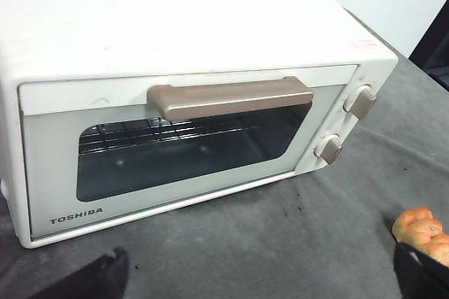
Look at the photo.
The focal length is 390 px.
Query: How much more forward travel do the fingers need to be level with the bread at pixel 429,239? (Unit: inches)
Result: 12.1 in
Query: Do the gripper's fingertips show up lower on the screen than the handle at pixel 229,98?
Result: Yes
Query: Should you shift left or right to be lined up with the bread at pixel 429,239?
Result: Right
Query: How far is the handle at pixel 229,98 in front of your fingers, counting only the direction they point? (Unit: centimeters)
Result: 16.6 cm
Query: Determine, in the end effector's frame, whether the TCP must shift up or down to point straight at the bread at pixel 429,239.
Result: Down
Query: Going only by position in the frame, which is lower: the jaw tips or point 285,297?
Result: Point 285,297
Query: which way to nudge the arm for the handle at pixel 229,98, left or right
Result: Left
